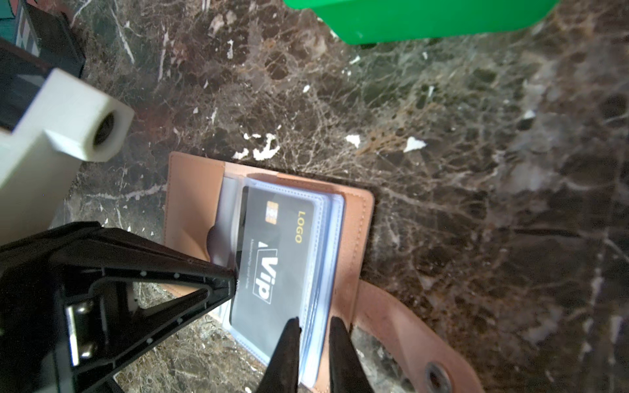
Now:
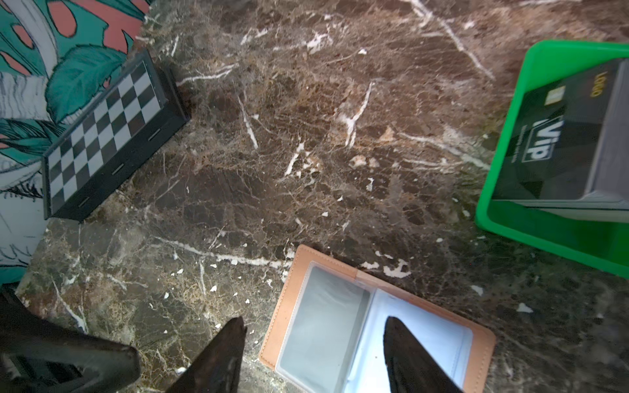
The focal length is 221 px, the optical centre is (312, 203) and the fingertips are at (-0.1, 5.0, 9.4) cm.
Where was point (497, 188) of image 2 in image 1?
out of view
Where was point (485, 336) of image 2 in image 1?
[361, 201]
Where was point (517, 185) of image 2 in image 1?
out of view
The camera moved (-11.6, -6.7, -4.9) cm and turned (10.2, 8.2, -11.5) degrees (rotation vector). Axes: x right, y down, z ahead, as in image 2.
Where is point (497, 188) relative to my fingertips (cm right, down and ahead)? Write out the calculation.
In image 1: out of view, so can't triangulate
Depth ≈ 16.4 cm
Right of the camera = (x − centre x) × depth ÷ focal length = (497 − 312) × 16.4 ÷ 221 = 13.7 cm
Down from the camera = (y − centre y) × depth ÷ focal length = (188 − 203) × 16.4 ÷ 221 = -1.1 cm
From the fingertips = (right, down, depth) − fingertips = (13.7, -1.1, 16.4) − (-0.1, 5.0, 9.4) = (13.8, -6.1, 7.0) cm
If I closed now, would that point be between the fingertips? no
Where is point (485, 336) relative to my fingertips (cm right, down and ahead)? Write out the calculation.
In image 1: (361, 201)
Lens distortion: small
With the camera's turn undone = (361, 201) rotated by (-10.2, -8.2, 11.5) degrees = (325, 247)
Parallax in x = 325 − 485 = -160 px
Pixels from centre = 325 − 312 = 13 px
Depth = (focal length × move right − pixels from centre × move ahead) ÷ parallax = (221 × (-11.6) − 13 × (-4.9)) ÷ (-160) = (-2563.6 − (-63.7)) ÷ (-160) = -2499.9 ÷ (-160) = 15.6 cm
Right of the camera ≈ 12.4 cm
Down from the camera ≈ 8.8 cm
From the fingertips = (right, down, depth) − fingertips = (12.4, 8.8, 15.6) − (-0.1, 5.0, 9.4) = (12.5, 3.8, 6.2) cm
If I closed now, would that point be between the fingertips? no
